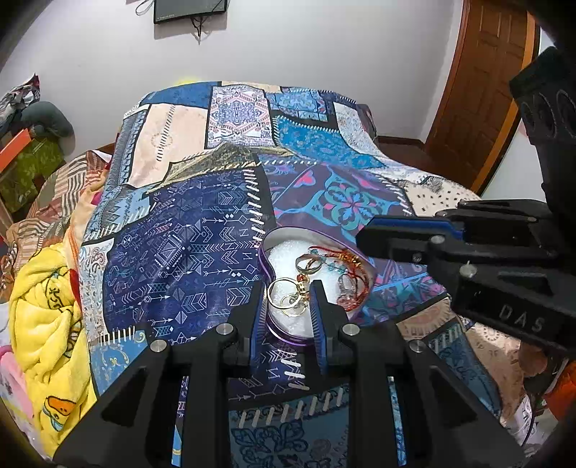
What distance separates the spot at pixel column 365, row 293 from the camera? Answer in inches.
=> 6.5 in.
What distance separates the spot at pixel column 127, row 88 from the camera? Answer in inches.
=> 33.0 in.
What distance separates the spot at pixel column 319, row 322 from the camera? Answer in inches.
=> 3.4 in.
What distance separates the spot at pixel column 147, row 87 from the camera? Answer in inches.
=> 35.3 in.
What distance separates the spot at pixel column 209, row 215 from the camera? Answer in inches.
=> 8.4 in.
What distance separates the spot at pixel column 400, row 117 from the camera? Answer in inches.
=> 64.4 in.
